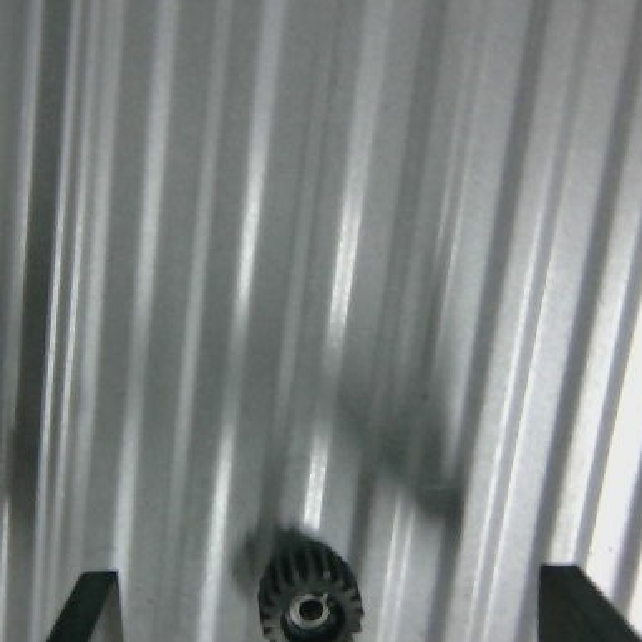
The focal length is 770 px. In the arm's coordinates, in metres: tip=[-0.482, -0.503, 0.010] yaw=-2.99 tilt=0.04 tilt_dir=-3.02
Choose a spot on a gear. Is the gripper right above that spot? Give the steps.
Gear: at (311, 612)
Where the gripper would land: (325, 592)
Offset right in the picture: about -0.003 m
Offset up in the picture: about -0.006 m
Picture right, in the arm's axes = (cos(yaw), sin(yaw)) = (cos(-2.99), sin(-2.99)) = (-0.989, -0.151)
Picture up, in the arm's axes = (-sin(yaw), cos(yaw)) = (0.151, -0.989)
Move = offset right * picture right + offset up * picture up = -0.003 * (-0.989, -0.151) + (-0.006) * (0.151, -0.989) = (0.002, 0.006) m
Goal = tip + move = (-0.482, -0.503) + (0.002, 0.006) = (-0.480, -0.497) m
Length of the move = sqrt(0.002^2 + 0.006^2) = 0.006 m
Lined up (within 0.02 m)? 0.006 < 0.02, so yes
